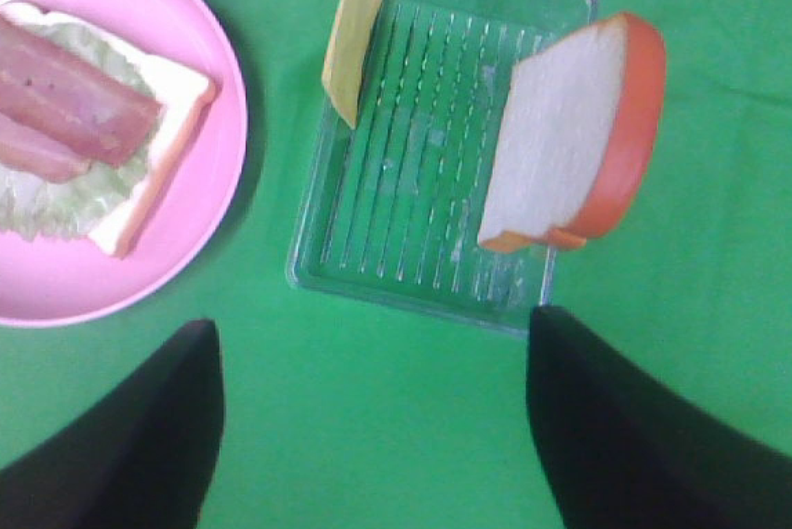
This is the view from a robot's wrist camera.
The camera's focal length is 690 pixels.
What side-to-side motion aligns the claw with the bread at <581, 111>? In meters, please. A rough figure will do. Right: 0.10 m
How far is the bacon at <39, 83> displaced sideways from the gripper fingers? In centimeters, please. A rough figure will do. Left: 17 cm
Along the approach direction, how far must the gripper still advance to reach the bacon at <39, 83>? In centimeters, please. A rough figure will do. 26 cm
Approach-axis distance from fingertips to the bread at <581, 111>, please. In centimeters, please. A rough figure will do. 19 cm
